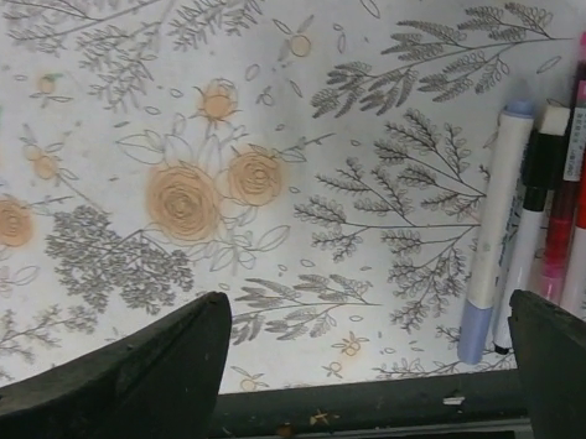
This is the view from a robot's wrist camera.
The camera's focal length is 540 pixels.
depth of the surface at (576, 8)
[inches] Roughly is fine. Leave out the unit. 8
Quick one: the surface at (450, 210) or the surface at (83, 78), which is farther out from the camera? surface at (83, 78)
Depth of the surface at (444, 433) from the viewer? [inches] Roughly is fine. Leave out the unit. 11
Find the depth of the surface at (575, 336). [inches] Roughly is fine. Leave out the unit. 4
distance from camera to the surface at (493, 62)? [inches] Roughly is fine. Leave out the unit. 9
